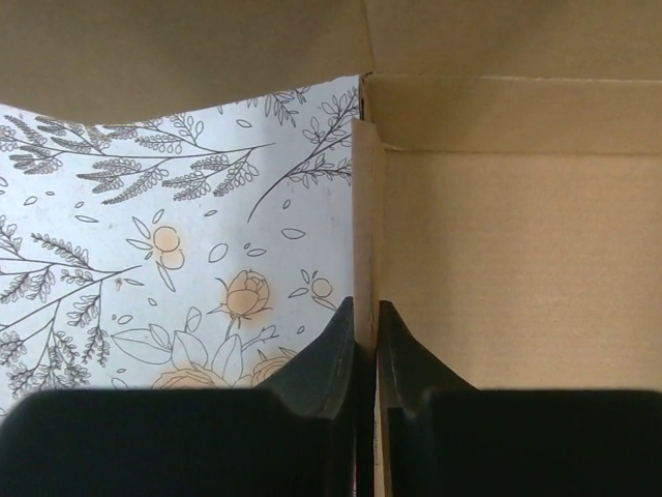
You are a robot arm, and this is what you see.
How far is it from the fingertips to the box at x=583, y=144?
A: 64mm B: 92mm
B
